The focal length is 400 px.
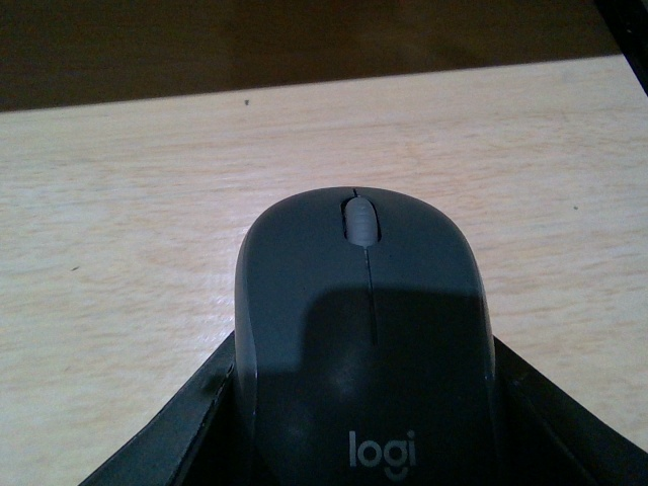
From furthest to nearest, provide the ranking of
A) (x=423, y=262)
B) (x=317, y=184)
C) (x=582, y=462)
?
1. (x=317, y=184)
2. (x=423, y=262)
3. (x=582, y=462)

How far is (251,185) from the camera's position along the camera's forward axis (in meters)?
0.130

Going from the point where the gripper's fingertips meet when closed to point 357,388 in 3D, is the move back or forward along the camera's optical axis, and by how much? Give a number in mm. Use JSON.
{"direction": "back", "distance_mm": 29}

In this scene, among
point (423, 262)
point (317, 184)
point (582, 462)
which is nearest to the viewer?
point (582, 462)

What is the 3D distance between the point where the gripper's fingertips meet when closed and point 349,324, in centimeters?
2.5

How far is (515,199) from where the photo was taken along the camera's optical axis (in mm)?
129

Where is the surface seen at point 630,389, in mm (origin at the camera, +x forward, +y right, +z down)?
(105, 81, 37)

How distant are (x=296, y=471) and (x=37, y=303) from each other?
91 mm

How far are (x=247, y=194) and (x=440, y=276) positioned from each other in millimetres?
70

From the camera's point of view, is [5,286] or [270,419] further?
[5,286]

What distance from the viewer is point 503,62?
15.5 centimetres

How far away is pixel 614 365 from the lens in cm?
10.8

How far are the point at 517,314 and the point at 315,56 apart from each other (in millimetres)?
116

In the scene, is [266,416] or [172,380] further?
[172,380]

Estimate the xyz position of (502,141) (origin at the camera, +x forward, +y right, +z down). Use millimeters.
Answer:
(139, 62, -37)

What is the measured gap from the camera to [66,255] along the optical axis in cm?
11.8

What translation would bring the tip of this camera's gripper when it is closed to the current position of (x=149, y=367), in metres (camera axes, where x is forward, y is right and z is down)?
(0.005, -0.054, 0.009)

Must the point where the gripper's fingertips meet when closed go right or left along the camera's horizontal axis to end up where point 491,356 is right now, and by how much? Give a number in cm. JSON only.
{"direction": "right", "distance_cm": 2.6}

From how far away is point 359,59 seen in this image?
15.4 centimetres

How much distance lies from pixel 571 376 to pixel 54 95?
0.622 ft

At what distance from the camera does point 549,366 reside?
0.107 metres

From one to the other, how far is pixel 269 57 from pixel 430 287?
4.54 inches

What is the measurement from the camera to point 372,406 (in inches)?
2.75

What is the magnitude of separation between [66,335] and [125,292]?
0.72 inches

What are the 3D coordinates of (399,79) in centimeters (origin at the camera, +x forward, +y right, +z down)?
(15.0, 2.8, -6.3)

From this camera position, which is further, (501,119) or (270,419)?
(501,119)

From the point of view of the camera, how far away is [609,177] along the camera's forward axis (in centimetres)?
13.3
